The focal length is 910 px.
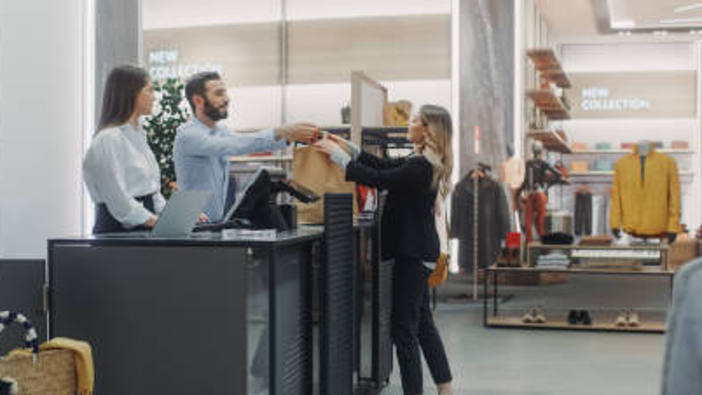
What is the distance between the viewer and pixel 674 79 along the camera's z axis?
14673 millimetres

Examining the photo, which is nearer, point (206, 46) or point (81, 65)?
point (81, 65)

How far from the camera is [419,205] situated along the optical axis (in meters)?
4.29

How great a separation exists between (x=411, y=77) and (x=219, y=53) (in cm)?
220

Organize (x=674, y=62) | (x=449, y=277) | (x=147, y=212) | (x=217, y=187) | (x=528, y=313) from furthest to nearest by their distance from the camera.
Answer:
(x=674, y=62) → (x=449, y=277) → (x=528, y=313) → (x=217, y=187) → (x=147, y=212)

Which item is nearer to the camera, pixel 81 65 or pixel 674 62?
pixel 81 65

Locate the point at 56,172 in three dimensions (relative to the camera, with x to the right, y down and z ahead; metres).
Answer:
(-1.36, -0.12, 4.16)

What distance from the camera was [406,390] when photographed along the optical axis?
14.6 feet

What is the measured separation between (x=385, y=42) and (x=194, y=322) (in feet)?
24.5

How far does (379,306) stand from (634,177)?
14.4 feet

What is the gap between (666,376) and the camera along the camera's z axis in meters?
1.29

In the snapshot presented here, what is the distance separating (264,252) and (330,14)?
7400mm

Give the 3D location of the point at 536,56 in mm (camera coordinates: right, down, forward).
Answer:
(1876, -1418, 9306)

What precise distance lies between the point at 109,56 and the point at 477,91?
5680 mm

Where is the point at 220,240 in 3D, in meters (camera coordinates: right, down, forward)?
(-0.41, 0.14, 2.87)

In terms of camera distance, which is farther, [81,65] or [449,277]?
[449,277]

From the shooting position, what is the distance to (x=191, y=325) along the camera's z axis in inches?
112

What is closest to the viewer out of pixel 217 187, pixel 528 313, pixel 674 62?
pixel 217 187

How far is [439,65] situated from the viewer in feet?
32.3

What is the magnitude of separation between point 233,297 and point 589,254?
5.63 meters

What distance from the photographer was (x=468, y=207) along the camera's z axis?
9.30 metres

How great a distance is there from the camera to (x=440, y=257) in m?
4.69

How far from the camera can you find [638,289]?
11.2 meters
